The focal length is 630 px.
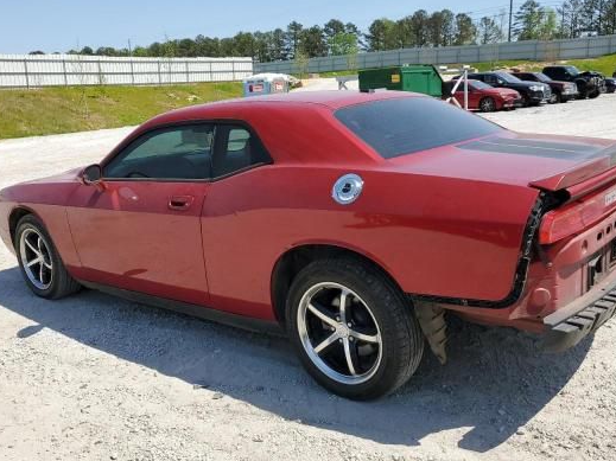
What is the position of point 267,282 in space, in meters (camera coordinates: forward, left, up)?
(3.51, 0.23, -0.29)

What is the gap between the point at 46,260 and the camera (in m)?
5.25

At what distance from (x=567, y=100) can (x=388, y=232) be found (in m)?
26.6

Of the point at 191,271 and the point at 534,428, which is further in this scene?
the point at 191,271

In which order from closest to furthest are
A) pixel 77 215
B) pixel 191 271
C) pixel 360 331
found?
pixel 360 331 < pixel 191 271 < pixel 77 215

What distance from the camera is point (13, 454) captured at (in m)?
3.05

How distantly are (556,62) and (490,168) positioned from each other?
68631 mm

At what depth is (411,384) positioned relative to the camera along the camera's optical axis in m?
3.44

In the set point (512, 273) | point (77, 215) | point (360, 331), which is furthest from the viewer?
point (77, 215)

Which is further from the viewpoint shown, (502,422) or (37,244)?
(37,244)

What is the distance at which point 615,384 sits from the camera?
3274 millimetres

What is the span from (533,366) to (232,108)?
7.58ft

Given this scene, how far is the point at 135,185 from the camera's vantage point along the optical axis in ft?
13.9

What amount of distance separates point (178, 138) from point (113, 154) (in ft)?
2.28

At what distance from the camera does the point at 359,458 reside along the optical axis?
283 cm

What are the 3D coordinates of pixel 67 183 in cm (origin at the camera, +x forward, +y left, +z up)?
(484, 185, 37)

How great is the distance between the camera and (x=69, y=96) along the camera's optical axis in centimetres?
3533

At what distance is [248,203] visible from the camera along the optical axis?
348 centimetres

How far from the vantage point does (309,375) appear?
3539mm

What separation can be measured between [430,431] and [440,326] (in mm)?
503

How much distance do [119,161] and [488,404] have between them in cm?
293

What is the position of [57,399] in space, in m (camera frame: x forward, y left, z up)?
(3.57, 1.42, -0.96)
